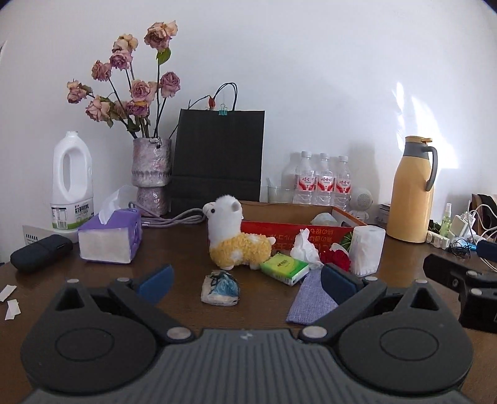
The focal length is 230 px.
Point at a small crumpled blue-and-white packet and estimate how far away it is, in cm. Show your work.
Location: (221, 287)
Opposite edges: (202, 286), (240, 290)
Size in the image = sqrt((240 - 202)^2 + (290 - 286)^2) = 38 px
Real size ≈ 5.0 cm
Depth = focal length * real size / size in the image = 230 * 5.0 / 38 = 30.3 cm
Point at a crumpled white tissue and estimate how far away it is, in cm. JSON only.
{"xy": [306, 247], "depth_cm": 38.0}
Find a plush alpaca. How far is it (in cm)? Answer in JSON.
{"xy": [233, 239], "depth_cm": 36.4}
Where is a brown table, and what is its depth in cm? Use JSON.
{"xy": [174, 245], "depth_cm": 46.1}
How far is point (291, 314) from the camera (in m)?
0.254
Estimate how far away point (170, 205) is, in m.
0.708
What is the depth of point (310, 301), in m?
0.277
